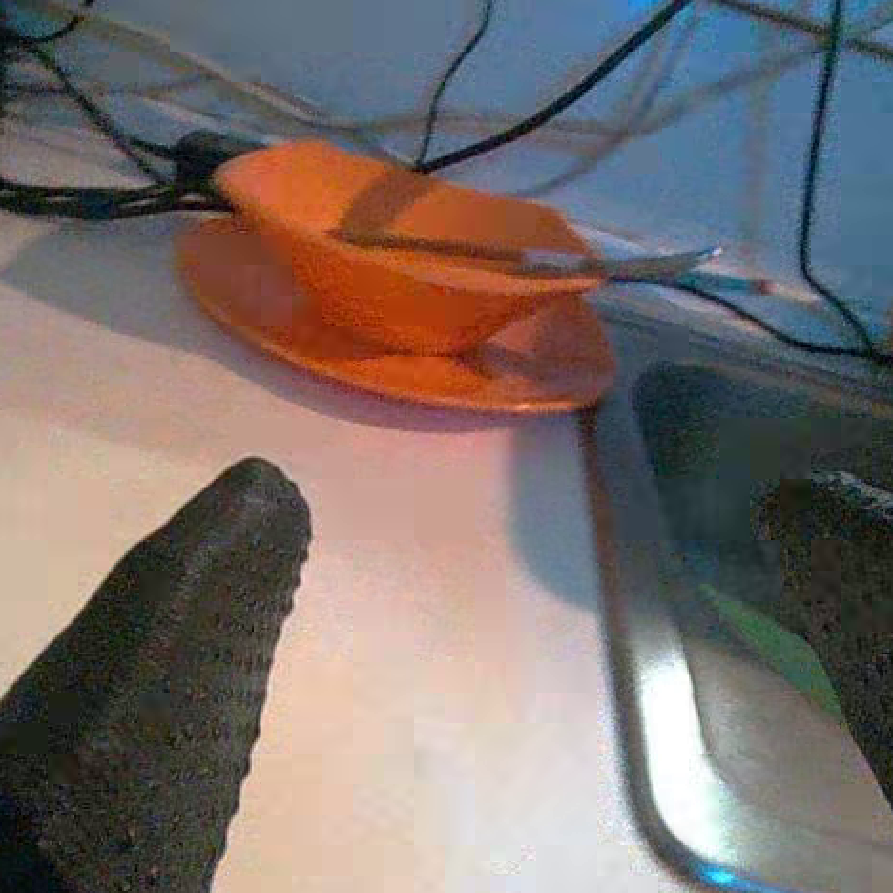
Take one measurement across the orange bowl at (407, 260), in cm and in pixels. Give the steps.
True size ≈ 13.2 cm
Edges: (238, 211), (548, 301)
Size in pixels = √((548 − 238)² + (301 − 211)²) = 323 px
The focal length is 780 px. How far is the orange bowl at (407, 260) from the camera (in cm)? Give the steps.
Depth = focal length × true size ÷ size in pixels = 780 × 13.2 ÷ 323 = 31.9 cm
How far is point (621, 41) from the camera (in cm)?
48.7
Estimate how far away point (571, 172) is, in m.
0.543
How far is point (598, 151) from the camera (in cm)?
53.2
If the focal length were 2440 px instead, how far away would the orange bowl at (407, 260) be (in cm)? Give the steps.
Depth = focal length × true size ÷ size in pixels = 2440 × 13.2 ÷ 323 = 99.7 cm
